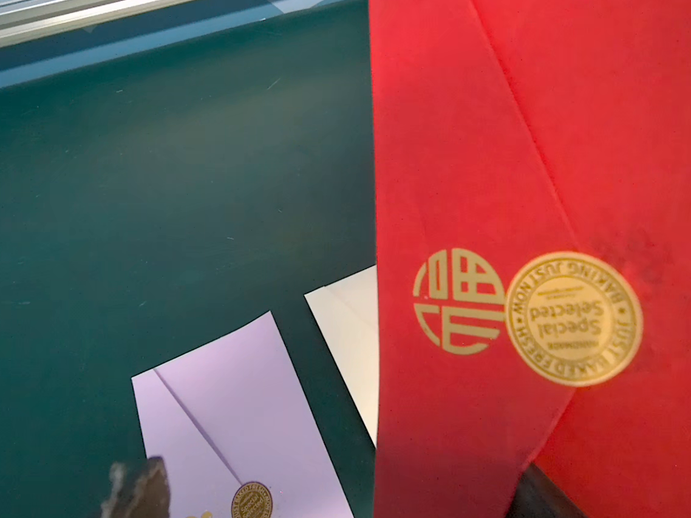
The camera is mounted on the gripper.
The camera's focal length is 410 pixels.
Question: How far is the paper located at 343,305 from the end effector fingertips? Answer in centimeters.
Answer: It's 21.9 cm.

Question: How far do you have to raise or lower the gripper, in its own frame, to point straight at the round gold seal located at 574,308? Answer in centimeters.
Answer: Go 3.6 cm up.

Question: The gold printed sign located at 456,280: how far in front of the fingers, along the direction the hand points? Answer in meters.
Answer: Estimated 0.021 m.

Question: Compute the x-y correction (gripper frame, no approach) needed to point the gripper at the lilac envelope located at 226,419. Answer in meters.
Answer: Shift 0.072 m left and 0.143 m down.

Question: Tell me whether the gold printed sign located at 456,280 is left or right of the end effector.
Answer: Right, that's it.

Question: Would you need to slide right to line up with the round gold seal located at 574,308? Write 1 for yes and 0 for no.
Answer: 1

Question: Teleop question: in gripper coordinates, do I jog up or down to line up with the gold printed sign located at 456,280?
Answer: Go up.

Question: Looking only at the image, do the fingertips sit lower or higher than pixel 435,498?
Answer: The fingertips are higher in the image.

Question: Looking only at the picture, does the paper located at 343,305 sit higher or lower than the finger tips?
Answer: The paper located at 343,305 is higher in the picture.

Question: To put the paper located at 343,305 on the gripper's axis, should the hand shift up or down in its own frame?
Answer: The gripper should go down.

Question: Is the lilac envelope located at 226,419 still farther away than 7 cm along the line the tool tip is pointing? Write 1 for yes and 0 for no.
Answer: 1

